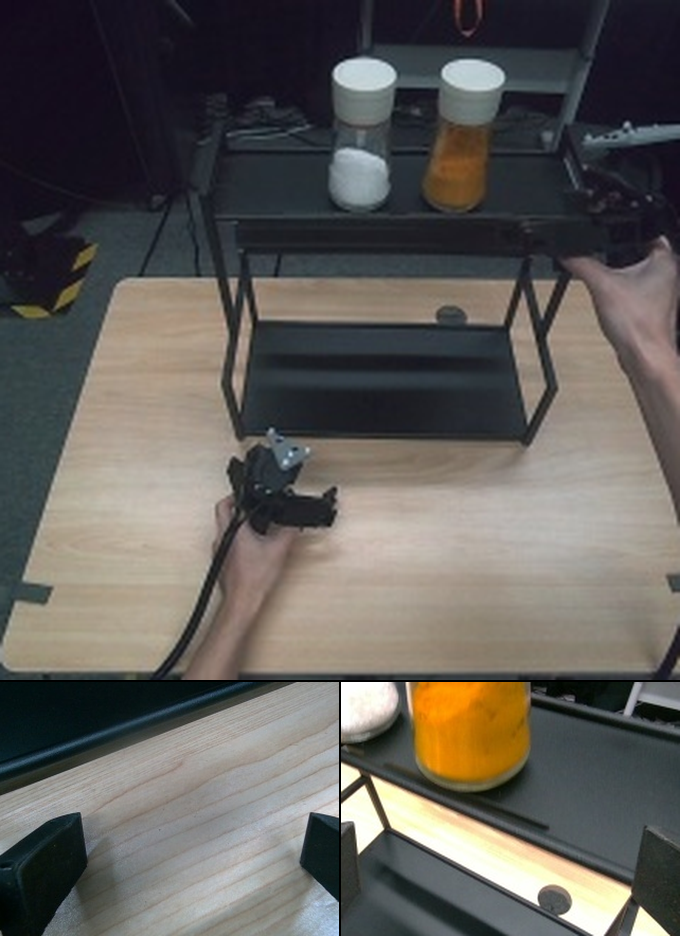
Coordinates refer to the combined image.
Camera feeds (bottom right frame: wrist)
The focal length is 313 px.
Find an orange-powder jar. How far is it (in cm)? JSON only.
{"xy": [469, 710], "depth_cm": 13.9}
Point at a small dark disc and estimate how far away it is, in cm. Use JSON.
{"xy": [554, 899], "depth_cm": 43.9}
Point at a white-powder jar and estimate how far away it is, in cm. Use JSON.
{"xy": [343, 688], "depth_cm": 18.4}
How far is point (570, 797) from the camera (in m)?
0.167
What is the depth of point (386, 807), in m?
0.578
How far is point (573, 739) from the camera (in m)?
0.201
